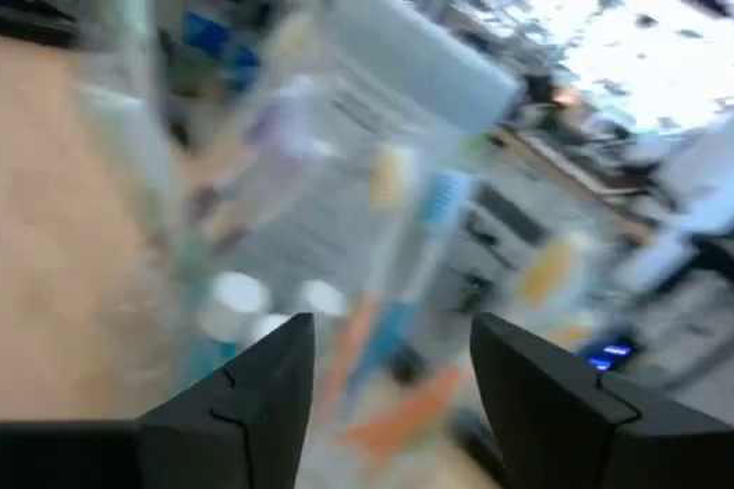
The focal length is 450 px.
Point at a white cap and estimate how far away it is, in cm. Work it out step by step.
Position in the image: (237, 301)
Edges: (220, 340), (247, 276)
Span in the image = √((247 − 220)² + (340 − 276)²) = 69 px
Physical span ≈ 2.8 cm
Depth = focal length × physical span ÷ span in the image = 450 × 2.8 ÷ 69 = 18.3 cm
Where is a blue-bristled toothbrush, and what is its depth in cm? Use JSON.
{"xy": [453, 183], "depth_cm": 20.3}
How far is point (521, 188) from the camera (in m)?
3.078
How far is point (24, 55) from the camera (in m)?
0.412
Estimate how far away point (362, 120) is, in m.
0.206
